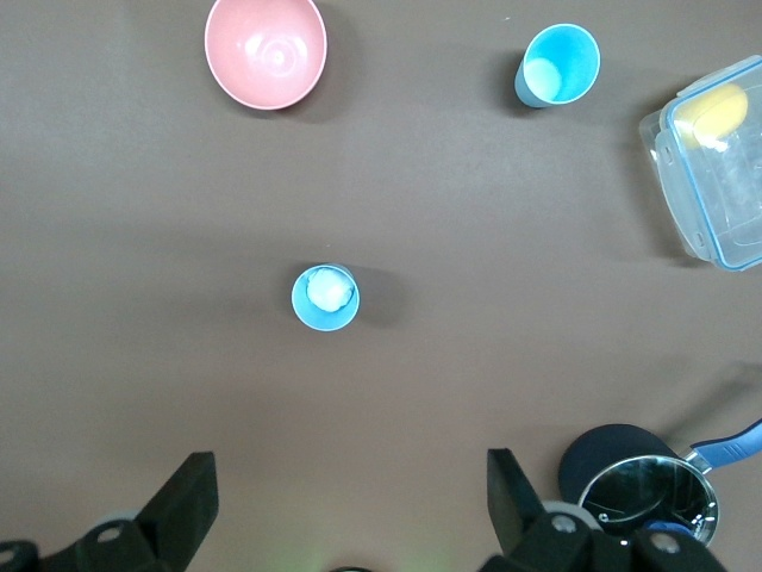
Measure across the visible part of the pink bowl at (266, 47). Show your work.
Real size: about 13.3 cm
Edge pixels: (206, 54), (325, 54)
Size in pixels = 325 - 206 = 119 px
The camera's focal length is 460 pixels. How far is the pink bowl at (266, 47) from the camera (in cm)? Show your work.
Distance from the camera = focal length * real size / size in pixels = 460 * 13.3 / 119 = 51.4 cm
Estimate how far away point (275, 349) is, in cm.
62.3
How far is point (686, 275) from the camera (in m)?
0.576
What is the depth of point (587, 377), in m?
0.610
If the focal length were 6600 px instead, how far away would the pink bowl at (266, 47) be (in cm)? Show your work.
Distance from the camera = focal length * real size / size in pixels = 6600 * 13.3 / 119 = 737.6 cm
